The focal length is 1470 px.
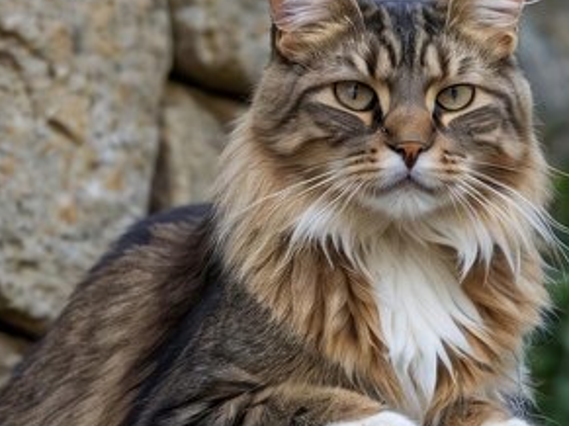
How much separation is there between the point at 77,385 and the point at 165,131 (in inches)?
52.2

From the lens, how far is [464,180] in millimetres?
3100

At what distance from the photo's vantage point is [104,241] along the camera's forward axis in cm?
438

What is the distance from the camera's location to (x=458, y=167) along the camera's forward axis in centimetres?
308

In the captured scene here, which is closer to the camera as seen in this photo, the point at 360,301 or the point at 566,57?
the point at 360,301

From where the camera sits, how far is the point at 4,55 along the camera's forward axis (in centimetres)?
420

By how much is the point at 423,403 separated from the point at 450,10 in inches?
35.3

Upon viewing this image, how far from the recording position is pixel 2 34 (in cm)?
419

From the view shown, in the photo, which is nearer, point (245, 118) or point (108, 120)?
point (245, 118)

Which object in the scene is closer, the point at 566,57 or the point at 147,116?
the point at 147,116

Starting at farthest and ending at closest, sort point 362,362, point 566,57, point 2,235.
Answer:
1. point 566,57
2. point 2,235
3. point 362,362

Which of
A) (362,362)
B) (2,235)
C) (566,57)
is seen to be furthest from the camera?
(566,57)

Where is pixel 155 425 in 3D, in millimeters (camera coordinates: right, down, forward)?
(-261, 431, 3000)

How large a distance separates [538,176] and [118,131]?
60.4 inches

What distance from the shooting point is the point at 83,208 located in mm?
4338

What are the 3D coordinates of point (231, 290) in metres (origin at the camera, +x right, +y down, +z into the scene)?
(-0.11, 0.17, 3.15)

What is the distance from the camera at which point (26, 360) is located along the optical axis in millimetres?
3707

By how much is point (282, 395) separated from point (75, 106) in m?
1.68

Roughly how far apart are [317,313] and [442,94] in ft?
1.84

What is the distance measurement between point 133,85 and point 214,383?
1692 mm

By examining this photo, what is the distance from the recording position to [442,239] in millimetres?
3166

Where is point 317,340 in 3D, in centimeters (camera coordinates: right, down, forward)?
(7, 27, 305)

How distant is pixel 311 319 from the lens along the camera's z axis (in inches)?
121
